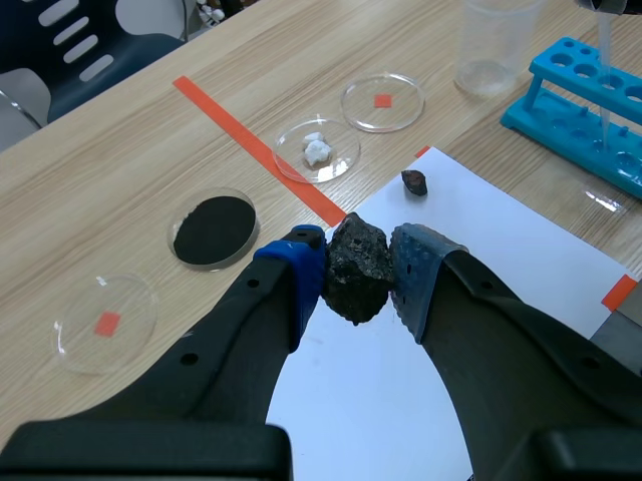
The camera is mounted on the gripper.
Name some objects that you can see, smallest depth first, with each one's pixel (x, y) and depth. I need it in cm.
- white paper sheet: [365, 402]; 28.5 cm
- clear petri dish: [110, 320]; 34.7 cm
- clear plastic cup: [496, 37]; 37.1 cm
- blue test tube rack: [567, 128]; 37.1 cm
- clear petri dish: [211, 230]; 37.8 cm
- black powder: [220, 226]; 37.8 cm
- white chunk: [317, 151]; 39.9 cm
- clear petri dish: [288, 148]; 42.4 cm
- clear petri dish: [381, 102]; 44.2 cm
- dark blue chair: [26, 43]; 92.8 cm

